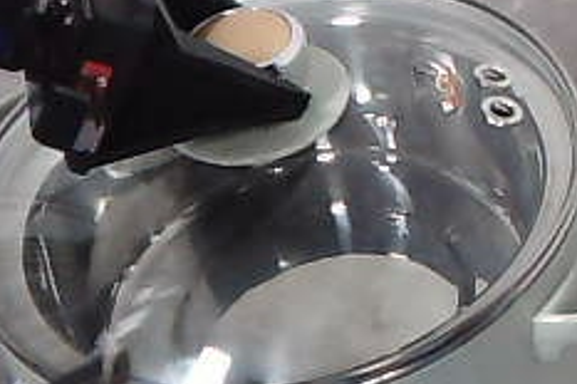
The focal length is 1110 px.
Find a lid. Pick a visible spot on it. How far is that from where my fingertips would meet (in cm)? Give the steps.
Where the fingertips would meet: at (449, 378), depth ≈ 13.4 cm
Lid: at (286, 283), depth ≈ 54.8 cm
Forward = object depth − fingertip depth = 54.8 − 13.4 = 41.4 cm
Right of the fingertips ≈ -8.1 cm
Down from the fingertips ≈ 3.4 cm
Distance = √(forward² + right² + down²) = √(41.4² + (-8.1)² + 3.4²) = 42.3 cm
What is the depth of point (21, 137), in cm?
46.6
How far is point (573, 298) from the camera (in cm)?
39.5
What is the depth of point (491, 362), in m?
0.376
